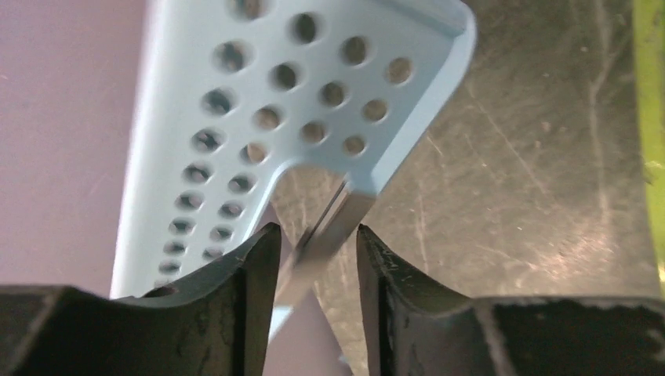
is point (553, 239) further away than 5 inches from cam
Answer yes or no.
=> Yes.
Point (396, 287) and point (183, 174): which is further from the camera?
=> Point (183, 174).
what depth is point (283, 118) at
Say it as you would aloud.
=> Five inches.
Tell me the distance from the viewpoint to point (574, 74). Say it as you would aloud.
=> Eight inches.
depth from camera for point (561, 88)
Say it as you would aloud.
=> Eight inches.
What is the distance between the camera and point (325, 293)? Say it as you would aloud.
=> Seventeen inches.
